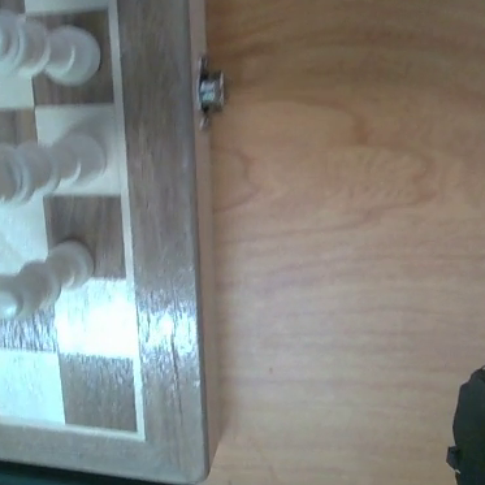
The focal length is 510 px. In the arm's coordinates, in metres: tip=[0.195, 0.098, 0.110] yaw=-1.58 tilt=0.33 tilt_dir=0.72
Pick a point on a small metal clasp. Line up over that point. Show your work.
Small metal clasp: pixel (211, 94)
Spot straight below the gripper: (278, 247)
Gap right in the picture ≈ -0.023 m
Gap up in the picture ≈ 0.056 m
Picture right, in the arm's axes = (cos(yaw), sin(yaw)) = (cos(-1.58), sin(-1.58)) = (-0.009, -1.000)
Picture up, in the arm's axes = (-sin(yaw), cos(yaw)) = (1.000, -0.009)
Move = gap right * picture right + gap up * picture up = -0.023 * (-0.009, -1.000) + 0.056 * (1.000, -0.009) = (0.056, 0.022) m
Goal = tip + move = (0.195, 0.098) + (0.056, 0.022) = (0.251, 0.120) m
Distance to move = sqrt(0.056^2 + 0.022^2) = 0.060 m
Lined up before moving (within 0.02 m)? 0.060 >= 0.02, so no
